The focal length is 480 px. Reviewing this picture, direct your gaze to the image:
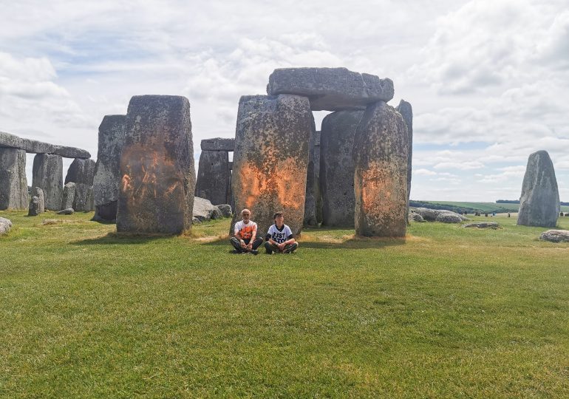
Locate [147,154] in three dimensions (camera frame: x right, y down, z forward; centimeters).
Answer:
(-323, -107, 1135)

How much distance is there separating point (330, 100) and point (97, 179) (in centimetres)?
897

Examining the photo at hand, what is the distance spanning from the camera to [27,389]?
329 cm

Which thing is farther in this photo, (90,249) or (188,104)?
(188,104)

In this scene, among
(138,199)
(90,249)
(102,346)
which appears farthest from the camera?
(138,199)

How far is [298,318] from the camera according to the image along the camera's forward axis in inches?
183

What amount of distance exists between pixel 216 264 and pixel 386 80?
24.0ft

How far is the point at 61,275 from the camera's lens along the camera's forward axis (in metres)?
6.39

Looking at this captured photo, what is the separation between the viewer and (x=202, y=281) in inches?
238

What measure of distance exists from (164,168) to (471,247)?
7201mm

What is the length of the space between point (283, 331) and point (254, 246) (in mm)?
4168

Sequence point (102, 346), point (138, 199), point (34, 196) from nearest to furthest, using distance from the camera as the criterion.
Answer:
point (102, 346) → point (138, 199) → point (34, 196)

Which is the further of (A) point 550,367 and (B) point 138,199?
(B) point 138,199

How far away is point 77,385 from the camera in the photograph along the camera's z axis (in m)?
3.33

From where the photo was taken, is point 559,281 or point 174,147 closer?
point 559,281

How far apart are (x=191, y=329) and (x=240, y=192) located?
22.4 feet

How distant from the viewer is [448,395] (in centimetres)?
329

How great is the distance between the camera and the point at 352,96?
11.8 m

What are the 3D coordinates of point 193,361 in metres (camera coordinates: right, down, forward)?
(-0.69, 1.23, 3.66)

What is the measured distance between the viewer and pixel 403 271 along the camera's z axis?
6.97 metres

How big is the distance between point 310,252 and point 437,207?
36706mm

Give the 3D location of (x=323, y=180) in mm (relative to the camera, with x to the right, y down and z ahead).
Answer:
(1338, -650, 16594)

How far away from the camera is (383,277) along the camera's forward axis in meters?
6.49
